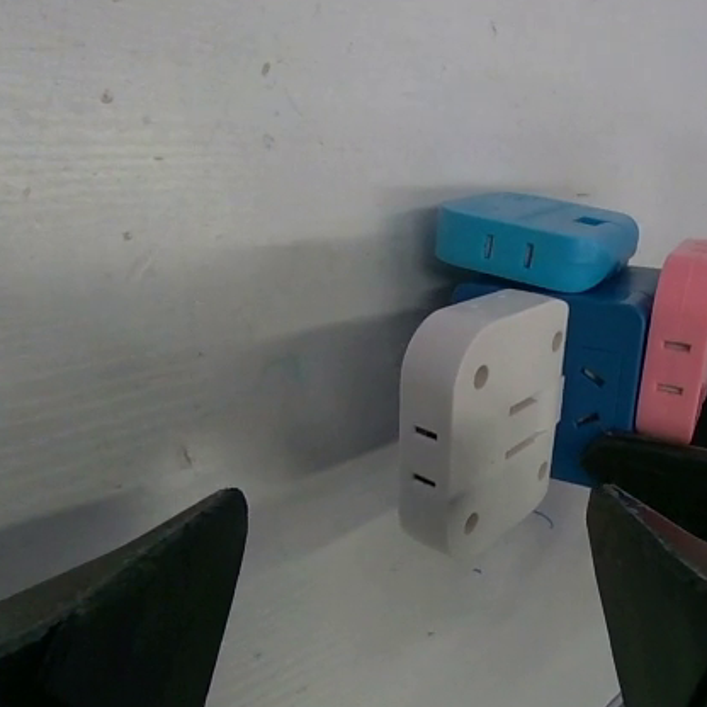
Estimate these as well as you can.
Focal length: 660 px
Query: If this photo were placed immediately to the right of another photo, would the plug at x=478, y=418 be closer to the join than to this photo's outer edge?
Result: no
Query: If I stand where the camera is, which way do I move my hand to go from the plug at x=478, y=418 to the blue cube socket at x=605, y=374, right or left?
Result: right
